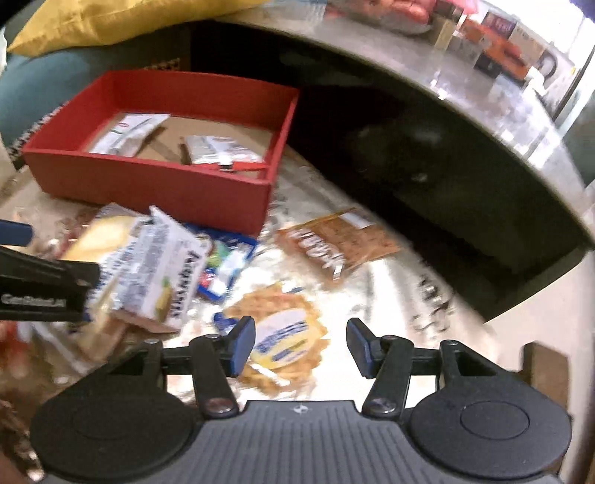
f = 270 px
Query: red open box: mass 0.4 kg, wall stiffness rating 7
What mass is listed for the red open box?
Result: 0.4 kg
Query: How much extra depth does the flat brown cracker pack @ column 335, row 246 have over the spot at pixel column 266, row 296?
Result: By about 39 mm.
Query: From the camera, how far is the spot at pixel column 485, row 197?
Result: Depth: 240 mm.
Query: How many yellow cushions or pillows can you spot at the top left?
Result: Just one.
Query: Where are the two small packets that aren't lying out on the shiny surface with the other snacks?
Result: They are inside the red open-topped box.
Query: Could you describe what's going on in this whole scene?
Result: A black gripper with bluish pads on its fingers is pointed at a shiny, crinkled surface scattered with packaged snacks. A red open box with a couple of packets in it sits near a yellow cushion. On the right is a large dark piece with a curved, shiny top, and a jumble of colorful items sits in the background.
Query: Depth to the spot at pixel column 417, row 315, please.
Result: Around 256 mm.
